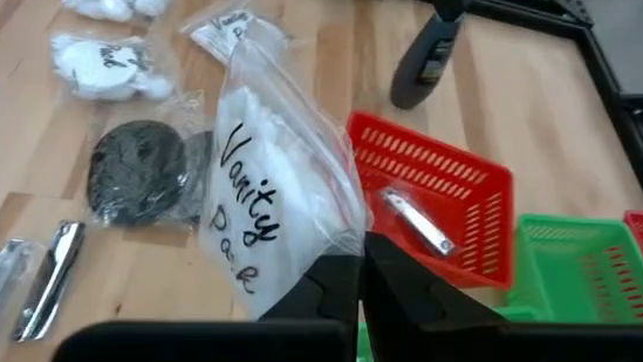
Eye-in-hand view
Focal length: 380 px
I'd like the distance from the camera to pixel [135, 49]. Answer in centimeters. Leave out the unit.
35.4
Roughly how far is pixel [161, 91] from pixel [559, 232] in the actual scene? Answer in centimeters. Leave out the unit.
37.7
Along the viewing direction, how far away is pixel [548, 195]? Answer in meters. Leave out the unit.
0.405
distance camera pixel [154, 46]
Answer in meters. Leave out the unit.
0.380
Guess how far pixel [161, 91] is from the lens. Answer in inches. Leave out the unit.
13.5
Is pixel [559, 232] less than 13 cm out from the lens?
Nope
